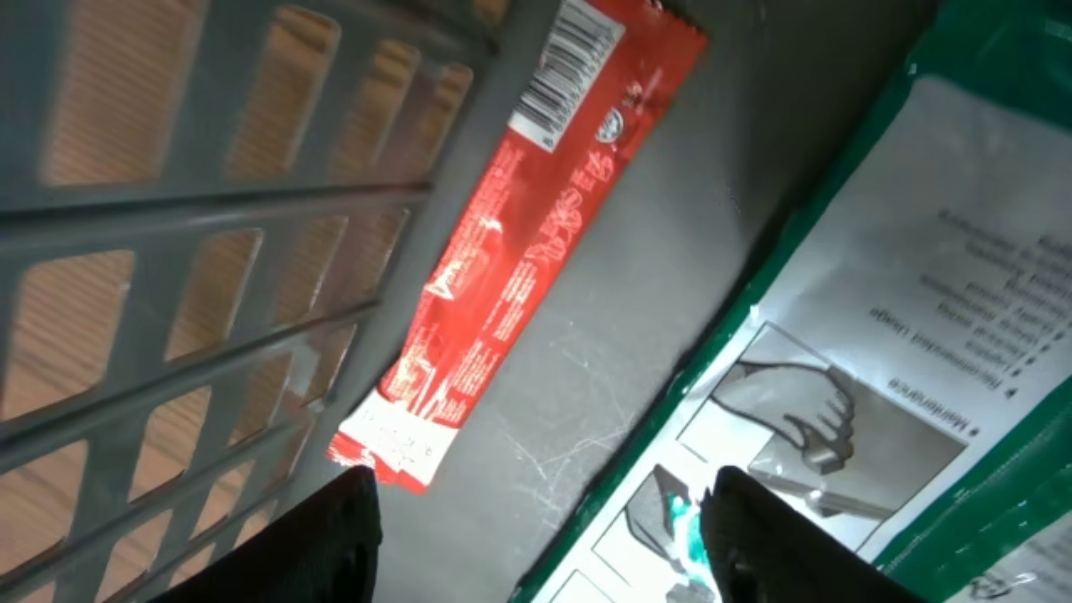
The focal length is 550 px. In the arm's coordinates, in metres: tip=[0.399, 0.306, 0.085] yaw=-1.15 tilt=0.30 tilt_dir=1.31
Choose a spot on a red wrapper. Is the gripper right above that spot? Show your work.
Red wrapper: pixel (503, 287)
Going straight down, the gripper lands at: (584, 373)
Offset right in the picture ≈ -0.021 m
Offset up in the picture ≈ 0.024 m
Picture right, in the arm's axes = (cos(yaw), sin(yaw)) = (cos(-1.15), sin(-1.15)) = (0.408, -0.913)
Picture up, in the arm's axes = (-sin(yaw), cos(yaw)) = (0.913, 0.408)
Move = offset right × picture right + offset up × picture up = -0.021 × (0.408, -0.913) + 0.024 × (0.913, 0.408) = (0.013, 0.029) m
Goal = tip + move = (0.399, 0.306) + (0.013, 0.029) = (0.412, 0.335) m
Length of the move = √(0.013² + 0.029²) = 0.032 m
Lined up (within 0.02 m)? 0.032 ≥ 0.02, so no
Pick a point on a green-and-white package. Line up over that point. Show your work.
Green-and-white package: pixel (888, 334)
Going straight down, the gripper lands at: (584, 373)
Offset right in the picture ≈ 0.070 m
Offset up in the picture ≈ 0.019 m
Picture right, in the arm's axes = (cos(yaw), sin(yaw)) = (cos(-1.15), sin(-1.15)) = (0.408, -0.913)
Picture up, in the arm's axes = (-sin(yaw), cos(yaw)) = (0.913, 0.408)
Move = offset right × picture right + offset up × picture up = 0.070 × (0.408, -0.913) + 0.019 × (0.913, 0.408) = (0.046, -0.056) m
Goal = tip + move = (0.399, 0.306) + (0.046, -0.056) = (0.445, 0.250) m
Length of the move = √(0.046² + (-0.056)²) = 0.072 m
Already lined up (within 0.02 m)? 0.072 ≥ 0.02, so no
